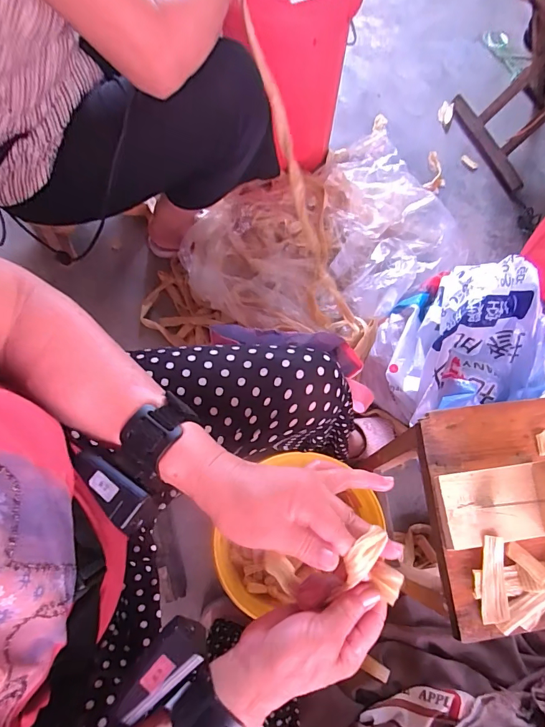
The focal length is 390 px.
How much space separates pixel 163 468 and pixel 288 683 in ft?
0.57

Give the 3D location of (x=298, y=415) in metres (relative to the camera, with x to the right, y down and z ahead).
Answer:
(0.029, 0.059, 0.382)

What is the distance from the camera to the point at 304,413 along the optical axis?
38.3 centimetres

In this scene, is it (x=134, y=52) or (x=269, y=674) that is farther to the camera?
(x=134, y=52)

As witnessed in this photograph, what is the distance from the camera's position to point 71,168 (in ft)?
2.42

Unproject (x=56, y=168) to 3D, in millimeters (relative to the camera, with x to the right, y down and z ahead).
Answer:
(-323, -278, 737)

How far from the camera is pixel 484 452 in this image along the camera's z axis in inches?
15.09

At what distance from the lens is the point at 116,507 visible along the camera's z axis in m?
0.28

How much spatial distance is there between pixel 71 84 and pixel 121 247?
30.9 cm

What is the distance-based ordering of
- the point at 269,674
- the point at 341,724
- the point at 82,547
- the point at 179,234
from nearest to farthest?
1. the point at 269,674
2. the point at 82,547
3. the point at 341,724
4. the point at 179,234

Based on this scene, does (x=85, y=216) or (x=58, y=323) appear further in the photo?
(x=85, y=216)

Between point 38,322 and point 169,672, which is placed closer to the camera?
point 169,672

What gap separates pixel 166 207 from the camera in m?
0.96

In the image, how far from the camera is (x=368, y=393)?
0.54 meters

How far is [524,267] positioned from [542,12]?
61.4cm

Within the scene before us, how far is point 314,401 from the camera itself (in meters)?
0.38

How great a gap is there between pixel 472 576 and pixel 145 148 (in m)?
0.75

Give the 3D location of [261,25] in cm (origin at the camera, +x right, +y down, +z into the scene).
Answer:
(-0.2, -52.3, 78.6)

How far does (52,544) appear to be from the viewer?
240mm

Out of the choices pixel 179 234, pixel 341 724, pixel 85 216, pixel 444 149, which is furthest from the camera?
pixel 444 149

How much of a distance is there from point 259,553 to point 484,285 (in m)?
0.56

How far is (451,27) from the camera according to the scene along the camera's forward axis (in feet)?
4.03

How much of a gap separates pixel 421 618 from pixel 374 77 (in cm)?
131.0
